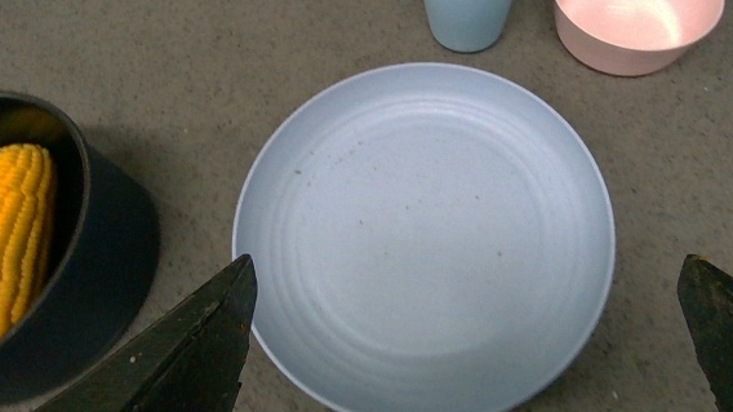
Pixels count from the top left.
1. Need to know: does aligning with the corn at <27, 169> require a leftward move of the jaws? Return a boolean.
True
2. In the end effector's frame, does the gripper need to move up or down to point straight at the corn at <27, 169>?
down
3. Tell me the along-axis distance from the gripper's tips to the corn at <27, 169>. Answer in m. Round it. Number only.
0.20
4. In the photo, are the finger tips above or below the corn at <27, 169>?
Below
